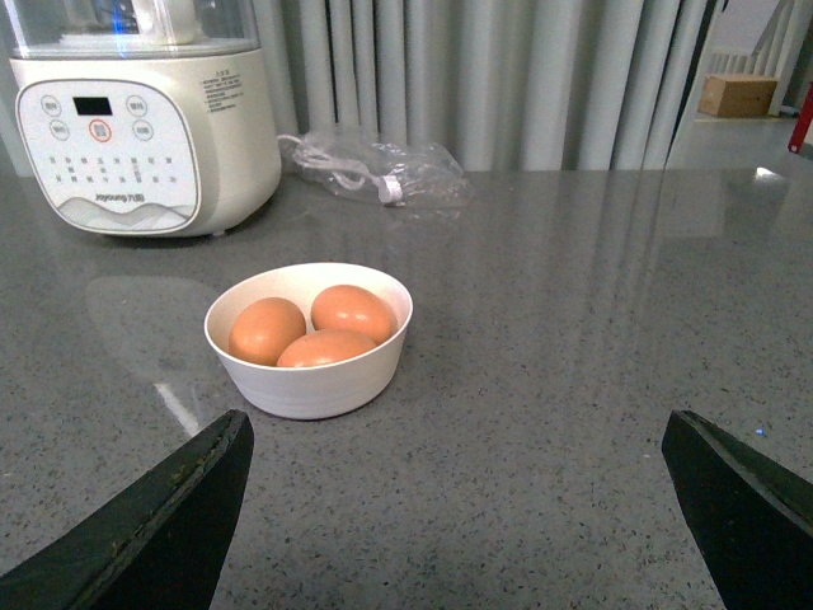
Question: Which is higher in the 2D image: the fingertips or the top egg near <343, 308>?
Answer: The top egg near <343, 308> is higher in the 2D image.

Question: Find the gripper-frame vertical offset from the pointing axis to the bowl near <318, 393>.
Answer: The gripper's vertical error to the bowl near <318, 393>, expressed in its own frame, is 9.3 centimetres down.

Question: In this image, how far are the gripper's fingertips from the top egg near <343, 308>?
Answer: Measured at the fingertips, my distance to the top egg near <343, 308> is 20.7 centimetres.

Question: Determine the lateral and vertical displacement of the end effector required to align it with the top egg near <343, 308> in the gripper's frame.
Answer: Aligning the claw with the top egg near <343, 308> in the gripper's frame takes 4.7 centimetres to the left and 7.9 centimetres down.

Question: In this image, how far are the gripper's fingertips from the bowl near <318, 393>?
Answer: Measured at the fingertips, my distance to the bowl near <318, 393> is 16.3 centimetres.

